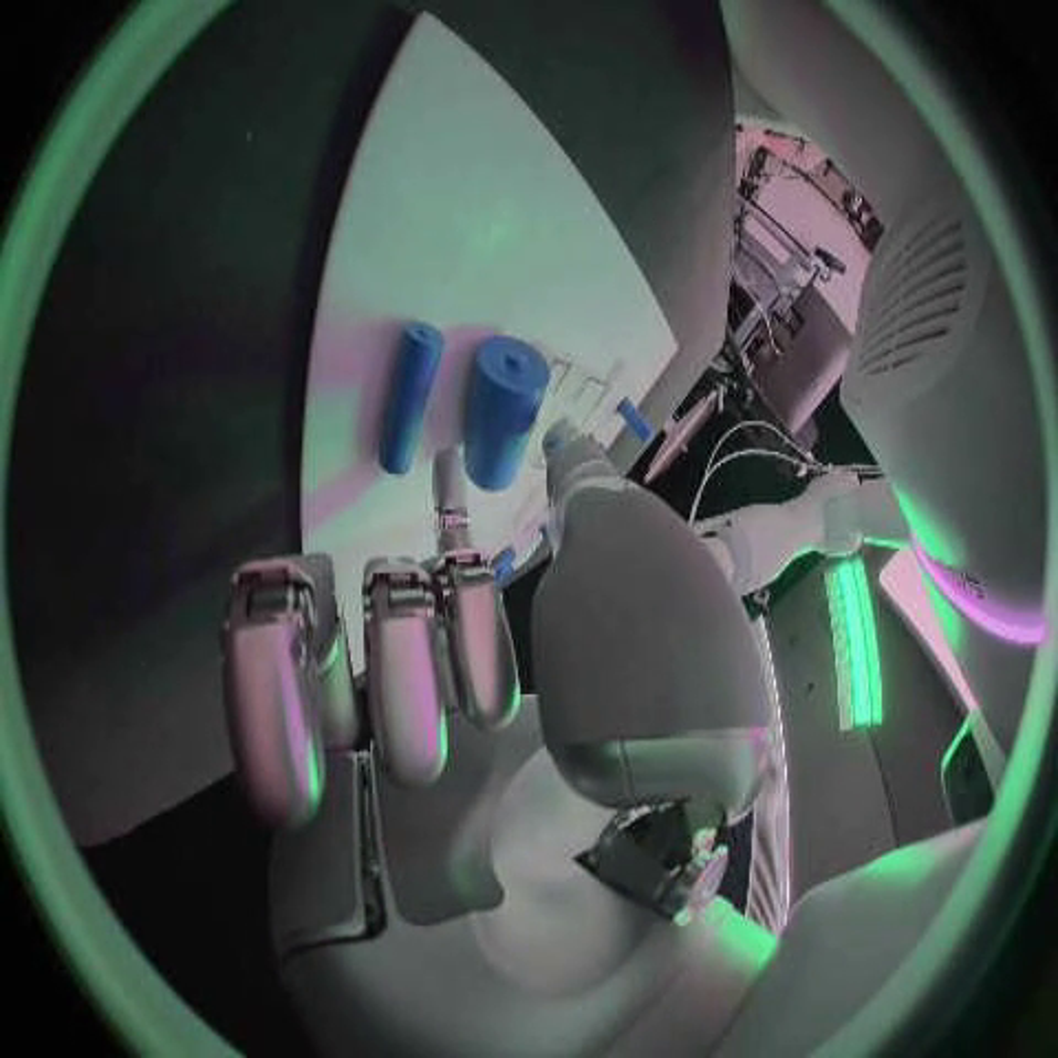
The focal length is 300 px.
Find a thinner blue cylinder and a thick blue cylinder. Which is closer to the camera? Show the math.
Thinner blue cylinder: at (411, 395), depth ~ 9.7 cm
Thick blue cylinder: at (503, 413), depth ~ 12.2 cm
Comparison: 9.7 < 12.2
Closer: thinner blue cylinder
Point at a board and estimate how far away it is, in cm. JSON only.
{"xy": [419, 241], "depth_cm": 7.4}
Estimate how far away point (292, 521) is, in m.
0.107
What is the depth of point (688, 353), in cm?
39.5
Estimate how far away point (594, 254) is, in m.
0.129
